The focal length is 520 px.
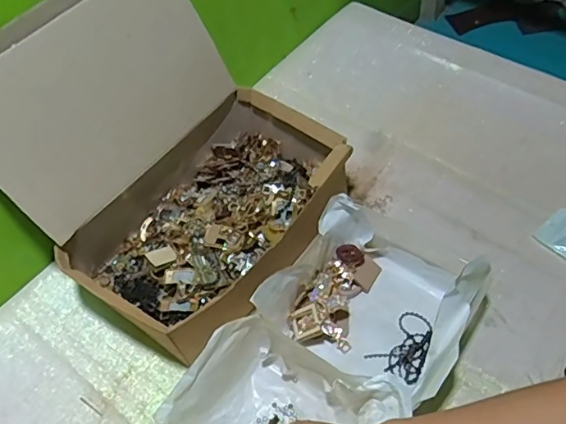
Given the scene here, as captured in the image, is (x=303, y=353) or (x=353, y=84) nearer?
(x=303, y=353)

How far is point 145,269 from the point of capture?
2.080 feet

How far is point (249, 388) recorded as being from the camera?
0.57m

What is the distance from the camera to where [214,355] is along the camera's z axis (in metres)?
0.52

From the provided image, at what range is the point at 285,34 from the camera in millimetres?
881

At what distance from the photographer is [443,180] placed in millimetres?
723

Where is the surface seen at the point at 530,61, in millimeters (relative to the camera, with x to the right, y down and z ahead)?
(514, -312, 1081)

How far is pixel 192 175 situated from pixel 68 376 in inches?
12.00

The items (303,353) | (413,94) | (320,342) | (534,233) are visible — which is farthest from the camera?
(413,94)

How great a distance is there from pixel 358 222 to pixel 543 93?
1.199 ft

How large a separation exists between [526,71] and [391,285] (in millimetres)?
407

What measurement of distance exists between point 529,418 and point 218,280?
1.198ft

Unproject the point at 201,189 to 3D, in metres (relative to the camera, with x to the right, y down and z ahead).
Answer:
(-0.114, -0.030, 0.724)

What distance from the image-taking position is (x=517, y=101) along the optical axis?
2.507 feet

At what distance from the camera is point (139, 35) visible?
61.9cm

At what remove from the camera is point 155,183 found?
69.3 cm

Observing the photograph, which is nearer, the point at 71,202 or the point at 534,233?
the point at 71,202

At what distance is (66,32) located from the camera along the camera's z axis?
0.58 meters

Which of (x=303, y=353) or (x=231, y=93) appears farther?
(x=231, y=93)

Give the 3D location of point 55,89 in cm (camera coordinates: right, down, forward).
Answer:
(-25.3, -13.5, 58.5)

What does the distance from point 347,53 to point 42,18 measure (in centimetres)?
47.7

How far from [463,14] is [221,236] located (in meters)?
0.79

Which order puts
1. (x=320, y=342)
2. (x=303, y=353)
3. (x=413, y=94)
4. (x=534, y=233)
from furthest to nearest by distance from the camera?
1. (x=413, y=94)
2. (x=534, y=233)
3. (x=320, y=342)
4. (x=303, y=353)
